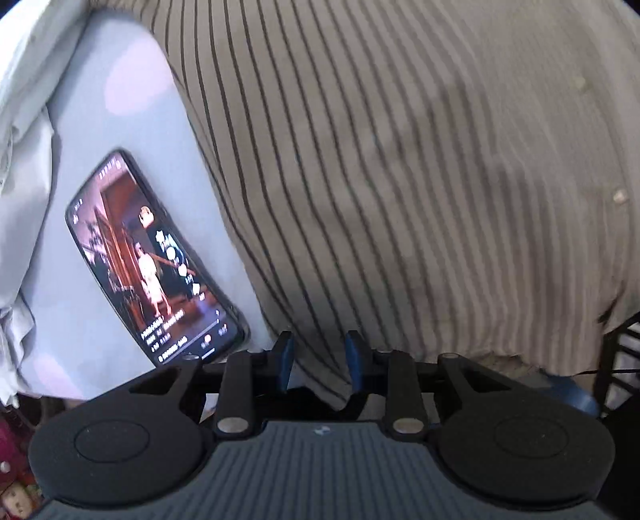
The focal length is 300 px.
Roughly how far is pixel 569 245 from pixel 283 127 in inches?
7.44

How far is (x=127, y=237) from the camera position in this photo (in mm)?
146

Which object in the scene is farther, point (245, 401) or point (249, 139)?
point (249, 139)

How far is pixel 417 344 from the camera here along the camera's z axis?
16.1cm

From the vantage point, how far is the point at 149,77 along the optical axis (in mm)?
141

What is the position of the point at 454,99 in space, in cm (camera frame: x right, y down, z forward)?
(7.6, -9.6, 14.0)

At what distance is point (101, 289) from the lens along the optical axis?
0.148 meters

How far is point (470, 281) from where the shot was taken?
15.3 cm

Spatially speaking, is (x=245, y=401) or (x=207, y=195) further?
(x=207, y=195)

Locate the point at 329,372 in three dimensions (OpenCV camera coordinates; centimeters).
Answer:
(0.4, 6.0, 16.1)

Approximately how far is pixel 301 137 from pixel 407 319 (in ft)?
0.367

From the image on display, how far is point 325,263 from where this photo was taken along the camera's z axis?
0.151 meters

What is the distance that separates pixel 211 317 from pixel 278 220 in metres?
0.064

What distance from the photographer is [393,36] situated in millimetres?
134

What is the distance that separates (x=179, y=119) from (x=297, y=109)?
71 mm

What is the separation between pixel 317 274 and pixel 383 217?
44mm

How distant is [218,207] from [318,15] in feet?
0.440

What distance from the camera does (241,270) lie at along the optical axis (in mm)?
155

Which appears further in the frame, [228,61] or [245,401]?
[228,61]

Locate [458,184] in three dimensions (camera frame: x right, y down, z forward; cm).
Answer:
(7.4, -4.5, 14.7)

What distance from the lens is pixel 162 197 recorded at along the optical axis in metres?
0.152
